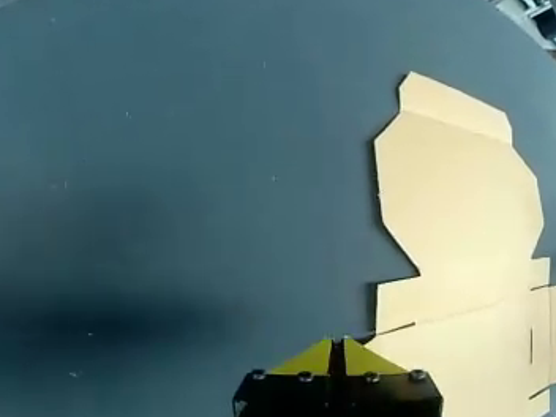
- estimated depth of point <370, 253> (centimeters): 23
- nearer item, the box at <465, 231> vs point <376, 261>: point <376, 261>
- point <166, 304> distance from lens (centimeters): 18
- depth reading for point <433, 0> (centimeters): 33
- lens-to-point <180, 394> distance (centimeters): 17
